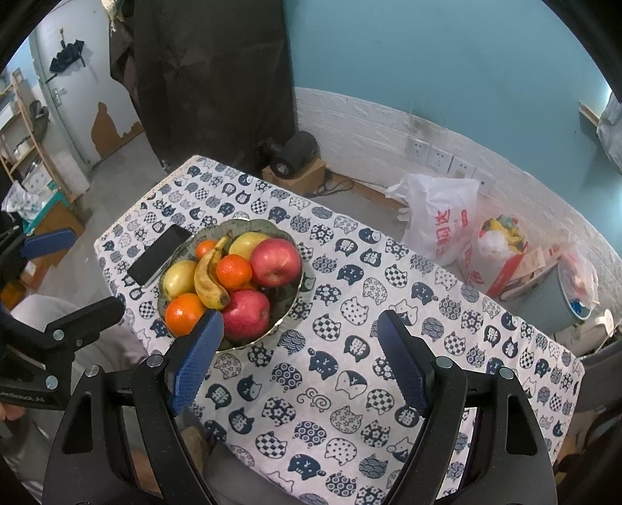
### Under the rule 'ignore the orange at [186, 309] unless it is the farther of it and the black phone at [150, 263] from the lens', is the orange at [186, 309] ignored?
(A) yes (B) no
A

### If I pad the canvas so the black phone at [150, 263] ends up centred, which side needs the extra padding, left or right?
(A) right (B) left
B

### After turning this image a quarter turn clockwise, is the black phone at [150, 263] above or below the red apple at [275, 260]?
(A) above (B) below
A

